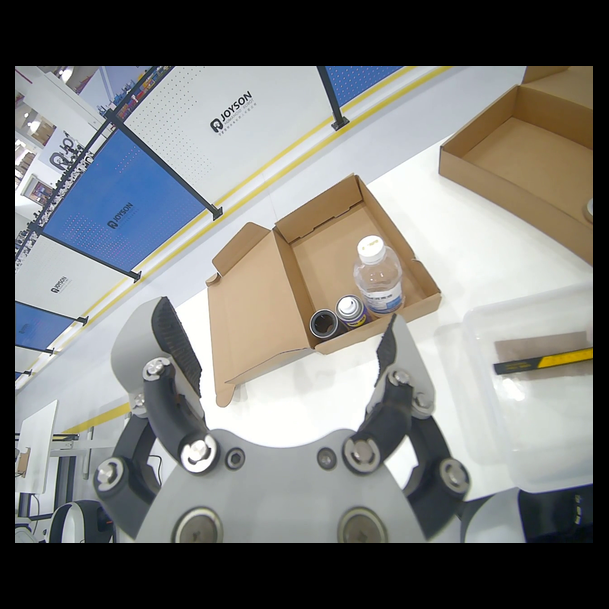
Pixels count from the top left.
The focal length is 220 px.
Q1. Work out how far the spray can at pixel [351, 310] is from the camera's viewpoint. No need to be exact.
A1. roughly 13 inches

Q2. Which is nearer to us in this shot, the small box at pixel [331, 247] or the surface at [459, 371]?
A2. the surface at [459, 371]

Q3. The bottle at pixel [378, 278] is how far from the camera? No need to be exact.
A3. roughly 11 inches

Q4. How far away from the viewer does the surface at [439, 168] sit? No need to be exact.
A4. roughly 16 inches

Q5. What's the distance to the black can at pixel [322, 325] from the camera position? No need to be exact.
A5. roughly 15 inches

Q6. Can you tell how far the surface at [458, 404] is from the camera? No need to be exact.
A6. roughly 12 inches

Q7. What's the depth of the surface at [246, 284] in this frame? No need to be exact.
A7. roughly 21 inches

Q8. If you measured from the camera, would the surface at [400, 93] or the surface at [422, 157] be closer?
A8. the surface at [422, 157]

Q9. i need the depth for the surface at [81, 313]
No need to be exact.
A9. roughly 127 inches

